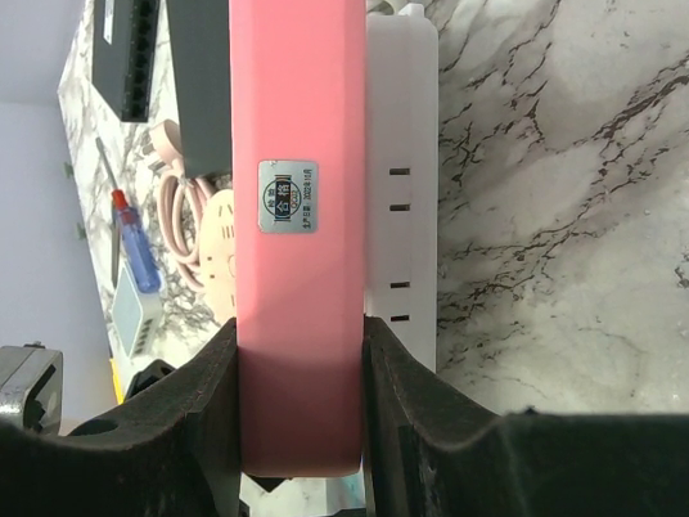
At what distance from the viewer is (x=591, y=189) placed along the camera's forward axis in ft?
0.586

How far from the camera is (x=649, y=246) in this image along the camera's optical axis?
6.56 inches

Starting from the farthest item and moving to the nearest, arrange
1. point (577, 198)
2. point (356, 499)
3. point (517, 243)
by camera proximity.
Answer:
point (356, 499) → point (517, 243) → point (577, 198)

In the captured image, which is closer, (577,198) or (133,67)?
(577,198)

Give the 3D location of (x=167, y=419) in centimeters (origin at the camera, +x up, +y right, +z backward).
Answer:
(-2.5, -2.7, -7.7)

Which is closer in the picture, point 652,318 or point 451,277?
point 652,318

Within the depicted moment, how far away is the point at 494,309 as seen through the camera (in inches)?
8.47

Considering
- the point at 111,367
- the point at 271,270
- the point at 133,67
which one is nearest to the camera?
the point at 271,270

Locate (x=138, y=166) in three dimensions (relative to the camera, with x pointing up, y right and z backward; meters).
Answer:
(0.096, -0.215, -0.519)

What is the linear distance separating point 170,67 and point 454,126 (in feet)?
1.008

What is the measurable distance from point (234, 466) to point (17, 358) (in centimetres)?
13.0

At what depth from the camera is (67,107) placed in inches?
28.05

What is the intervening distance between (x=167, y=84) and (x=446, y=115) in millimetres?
306

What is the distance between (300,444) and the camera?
0.122m

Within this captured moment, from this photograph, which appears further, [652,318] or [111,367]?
[111,367]

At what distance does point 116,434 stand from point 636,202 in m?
0.168

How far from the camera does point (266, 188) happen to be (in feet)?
0.368

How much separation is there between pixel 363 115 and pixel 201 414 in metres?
0.072

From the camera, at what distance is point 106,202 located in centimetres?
62.1

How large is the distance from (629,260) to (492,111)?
0.254ft

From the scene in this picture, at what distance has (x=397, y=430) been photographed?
2.79 inches

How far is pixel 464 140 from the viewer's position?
21.6cm

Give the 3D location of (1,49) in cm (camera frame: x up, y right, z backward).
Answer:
(27.1, -44.5, -63.9)
